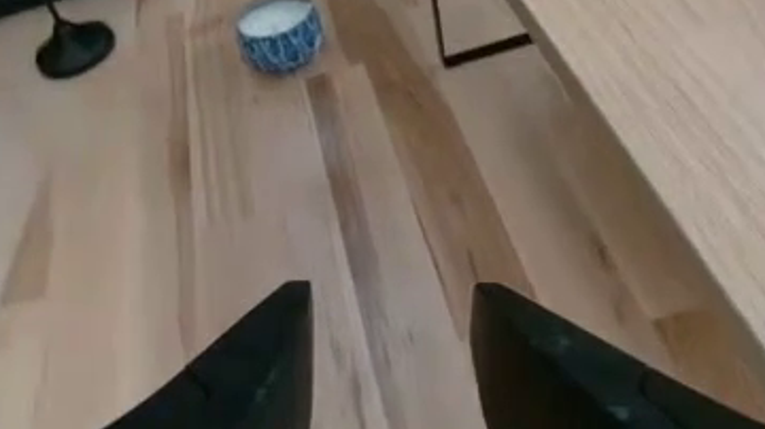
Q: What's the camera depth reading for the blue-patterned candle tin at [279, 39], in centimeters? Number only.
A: 48.3
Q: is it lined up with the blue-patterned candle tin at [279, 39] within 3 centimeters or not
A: no
